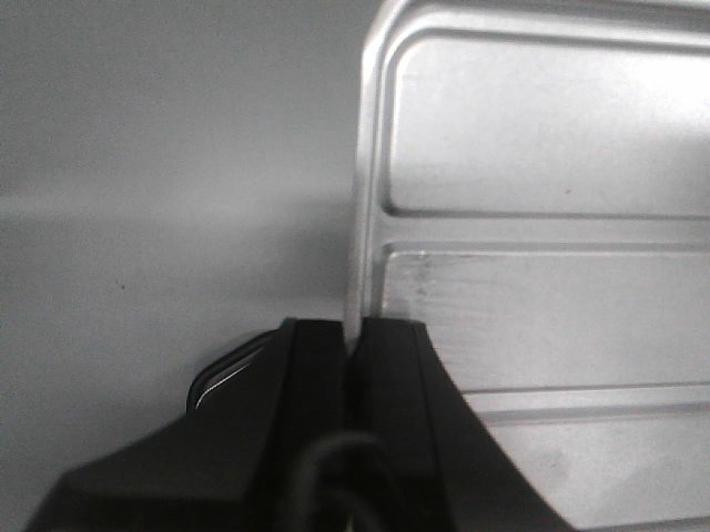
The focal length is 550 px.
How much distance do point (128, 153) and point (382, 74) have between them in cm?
89.4

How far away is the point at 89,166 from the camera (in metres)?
0.921

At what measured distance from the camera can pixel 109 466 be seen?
0.061 meters

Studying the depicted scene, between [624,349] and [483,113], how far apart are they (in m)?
0.085

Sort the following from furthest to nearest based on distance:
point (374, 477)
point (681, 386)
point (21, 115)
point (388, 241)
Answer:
point (21, 115), point (681, 386), point (388, 241), point (374, 477)

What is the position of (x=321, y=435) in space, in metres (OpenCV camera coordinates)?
(-0.003, 0.029, 0.081)

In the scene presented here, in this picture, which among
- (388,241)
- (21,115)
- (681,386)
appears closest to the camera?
(388,241)

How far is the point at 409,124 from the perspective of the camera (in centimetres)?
12.7

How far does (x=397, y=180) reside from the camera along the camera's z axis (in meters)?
0.129

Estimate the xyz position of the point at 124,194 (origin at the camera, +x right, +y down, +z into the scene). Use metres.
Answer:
(-0.368, -0.079, 0.933)

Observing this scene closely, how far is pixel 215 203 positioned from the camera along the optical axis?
0.945 meters

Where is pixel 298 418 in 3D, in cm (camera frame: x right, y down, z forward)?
(-0.7, 2.7, 8.4)

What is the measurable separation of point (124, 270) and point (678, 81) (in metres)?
0.932

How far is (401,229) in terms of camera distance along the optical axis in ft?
0.437

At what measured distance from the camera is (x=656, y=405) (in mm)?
167

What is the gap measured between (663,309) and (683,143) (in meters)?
0.048

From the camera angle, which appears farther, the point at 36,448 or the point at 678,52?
the point at 36,448

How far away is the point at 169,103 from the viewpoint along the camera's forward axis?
92.4 centimetres

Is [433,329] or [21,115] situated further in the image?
[21,115]

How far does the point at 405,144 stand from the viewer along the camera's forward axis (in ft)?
0.419

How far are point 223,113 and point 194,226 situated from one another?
0.656 ft
